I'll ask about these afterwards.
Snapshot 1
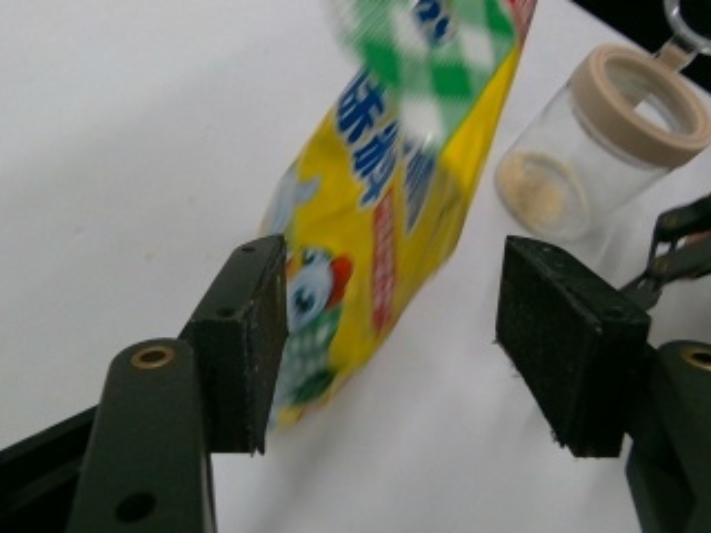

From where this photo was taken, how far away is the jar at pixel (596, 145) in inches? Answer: 10.2 in
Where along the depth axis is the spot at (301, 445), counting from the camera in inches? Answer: 8.2 in
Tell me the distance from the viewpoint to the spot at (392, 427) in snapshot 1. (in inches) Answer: 8.9 in
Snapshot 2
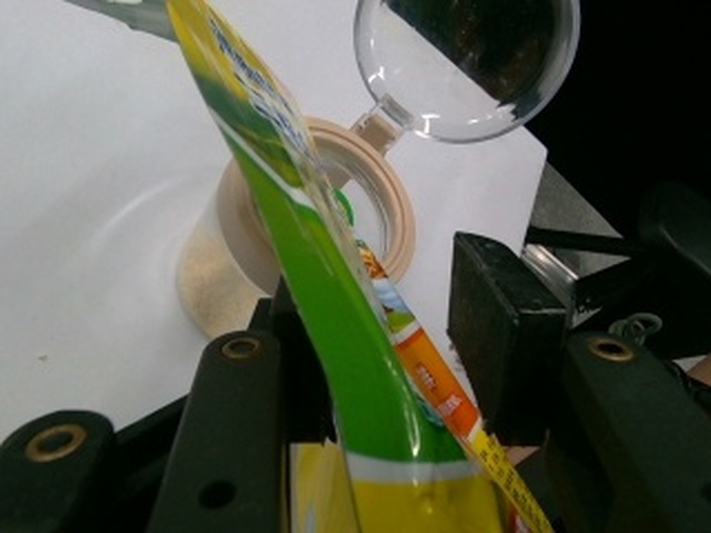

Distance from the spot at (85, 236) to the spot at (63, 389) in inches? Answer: 2.8 in
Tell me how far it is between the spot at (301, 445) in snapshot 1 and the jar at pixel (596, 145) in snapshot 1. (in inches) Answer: 8.5 in
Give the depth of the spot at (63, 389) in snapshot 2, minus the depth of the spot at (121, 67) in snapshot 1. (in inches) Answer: -3.0 in
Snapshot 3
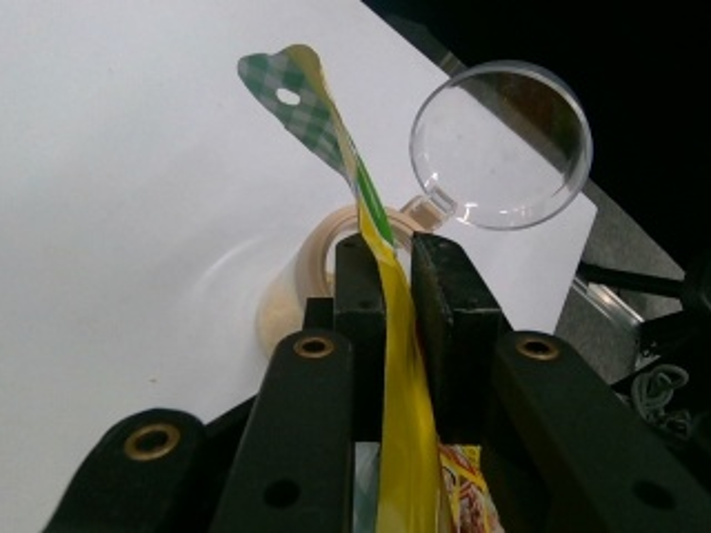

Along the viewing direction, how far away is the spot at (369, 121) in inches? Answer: 15.7 in
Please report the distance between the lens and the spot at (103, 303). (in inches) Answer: 10.4 in
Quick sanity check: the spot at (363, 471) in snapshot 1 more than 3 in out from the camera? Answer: yes
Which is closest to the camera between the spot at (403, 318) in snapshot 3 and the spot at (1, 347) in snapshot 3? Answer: the spot at (403, 318) in snapshot 3
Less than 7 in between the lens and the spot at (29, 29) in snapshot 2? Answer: no
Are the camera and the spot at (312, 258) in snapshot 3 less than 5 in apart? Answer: no
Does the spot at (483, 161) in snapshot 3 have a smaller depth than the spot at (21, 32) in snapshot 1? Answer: yes
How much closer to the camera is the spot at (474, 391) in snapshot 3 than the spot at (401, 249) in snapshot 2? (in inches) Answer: 4.5 in
